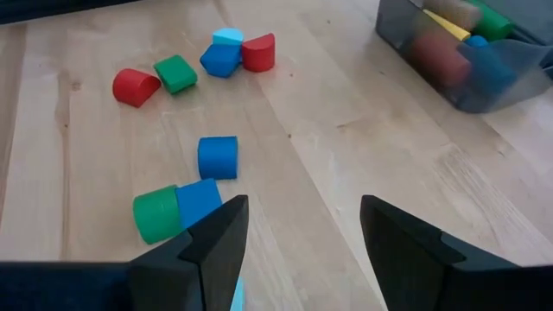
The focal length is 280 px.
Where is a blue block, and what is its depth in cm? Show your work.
Location: (199, 200)
Edge pixels: (178, 208), (220, 195)
Size in pixels = sqrt((220 - 178)^2 + (208 - 195)^2) = 44 px
True size ≈ 3.0 cm
Distance from the camera = focal length * true size / size in pixels = 280 * 3.0 / 44 = 19.1 cm
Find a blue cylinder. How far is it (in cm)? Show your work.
Location: (217, 157)
Edge pixels: (217, 136), (217, 179)
Size in pixels = 179 - 136 = 43 px
True size ≈ 3.5 cm
Distance from the camera = focal length * true size / size in pixels = 280 * 3.5 / 43 = 22.8 cm
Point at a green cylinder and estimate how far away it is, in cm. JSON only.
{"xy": [155, 214], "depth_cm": 19.4}
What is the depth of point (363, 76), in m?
0.31
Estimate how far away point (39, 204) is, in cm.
21.8
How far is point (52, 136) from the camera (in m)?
0.26
